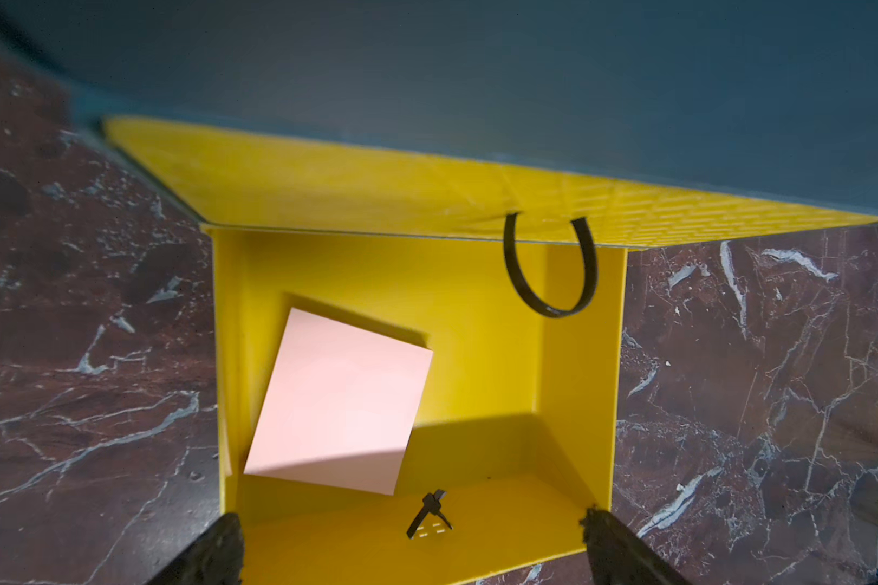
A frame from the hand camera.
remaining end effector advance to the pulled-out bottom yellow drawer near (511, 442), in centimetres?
11.7 cm
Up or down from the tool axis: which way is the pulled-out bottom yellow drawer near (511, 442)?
down
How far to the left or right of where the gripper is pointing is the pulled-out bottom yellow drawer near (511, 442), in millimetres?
64 mm to the right
